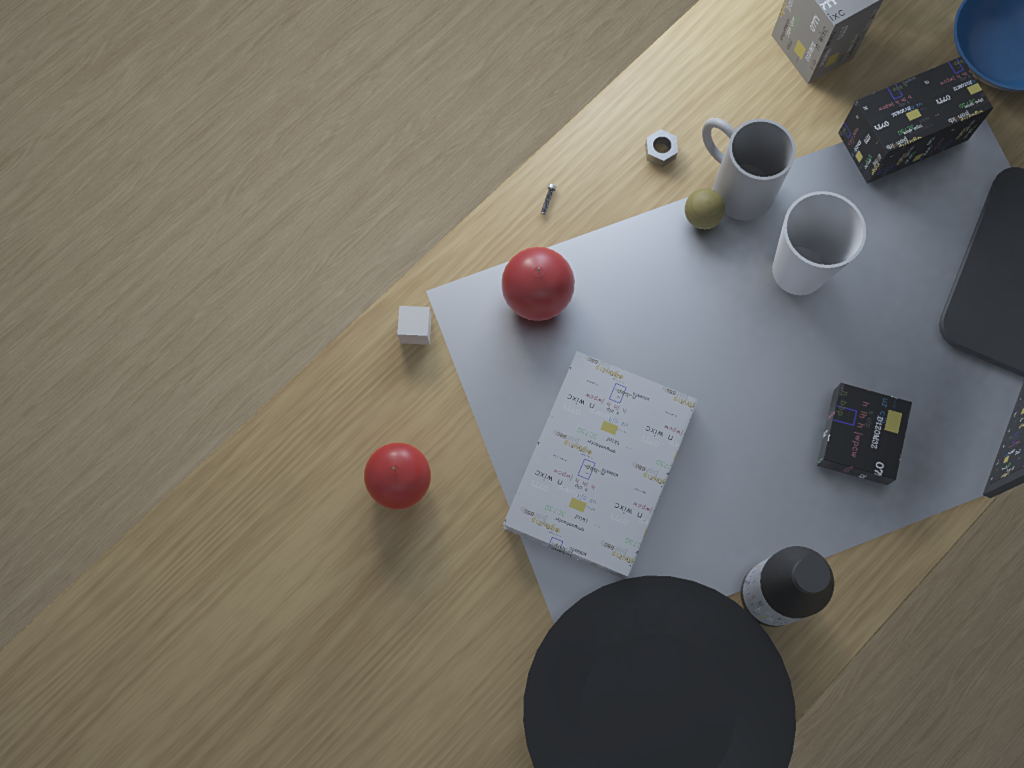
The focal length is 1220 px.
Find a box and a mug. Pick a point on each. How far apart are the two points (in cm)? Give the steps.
Box: at (914, 119), depth ≈ 125.2 cm
Mug: at (757, 158), depth ≈ 129.7 cm
Difference in the image plane ≈ 15.6 cm
Depth difference = 129.7 - 125.2 = 4.5 cm
Straight-line distance = sqrt(difference in the image plane^2 + depth difference^2) = sqrt(15.6^2 + 4.5^2) = 16.2 cm
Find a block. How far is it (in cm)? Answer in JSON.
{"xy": [414, 325], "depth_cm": 124.0}
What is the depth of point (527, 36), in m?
2.23
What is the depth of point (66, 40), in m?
2.23
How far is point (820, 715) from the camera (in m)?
1.91
